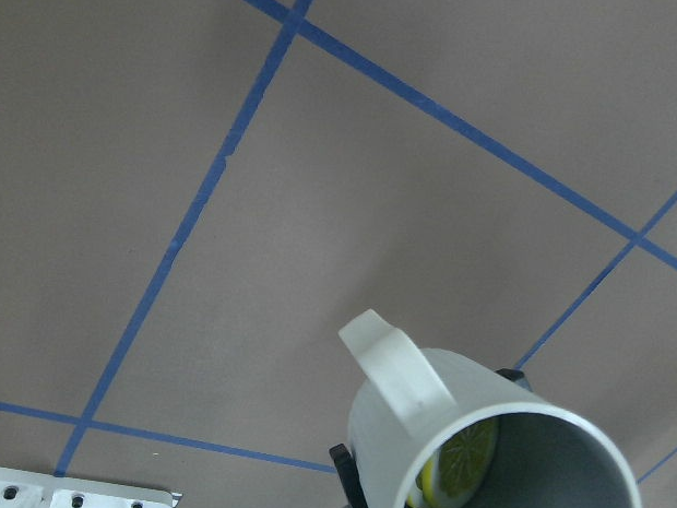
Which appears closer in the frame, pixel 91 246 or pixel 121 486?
pixel 91 246

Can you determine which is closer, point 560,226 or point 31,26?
point 31,26

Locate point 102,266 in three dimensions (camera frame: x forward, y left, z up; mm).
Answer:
(385, 180, -9)

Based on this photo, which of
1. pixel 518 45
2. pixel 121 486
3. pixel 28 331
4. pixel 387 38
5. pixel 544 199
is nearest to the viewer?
pixel 387 38

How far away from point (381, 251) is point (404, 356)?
249mm

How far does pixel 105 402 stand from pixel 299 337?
0.603ft

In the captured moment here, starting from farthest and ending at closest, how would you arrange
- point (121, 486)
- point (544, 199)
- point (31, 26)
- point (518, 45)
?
point (121, 486) > point (544, 199) > point (518, 45) > point (31, 26)

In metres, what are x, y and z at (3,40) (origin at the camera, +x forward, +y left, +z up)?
(0.296, 0.197, 0.125)

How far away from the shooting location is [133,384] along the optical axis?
45.2 cm

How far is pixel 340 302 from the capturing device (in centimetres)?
45.7

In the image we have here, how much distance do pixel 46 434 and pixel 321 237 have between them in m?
0.312

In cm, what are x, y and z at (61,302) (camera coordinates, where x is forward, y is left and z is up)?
(39.4, 21.5, -3.7)

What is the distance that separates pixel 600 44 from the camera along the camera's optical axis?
0.382 m

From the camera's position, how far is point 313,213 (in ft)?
1.323

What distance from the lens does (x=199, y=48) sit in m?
0.322

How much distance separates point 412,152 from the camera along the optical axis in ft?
1.294

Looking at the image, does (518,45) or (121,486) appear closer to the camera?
(518,45)

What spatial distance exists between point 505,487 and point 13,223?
0.354m

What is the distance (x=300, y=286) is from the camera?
17.23 inches

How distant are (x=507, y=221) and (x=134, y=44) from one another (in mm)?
324

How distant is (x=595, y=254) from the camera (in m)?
0.498

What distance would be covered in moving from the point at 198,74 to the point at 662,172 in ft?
1.346

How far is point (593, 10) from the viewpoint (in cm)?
36.7
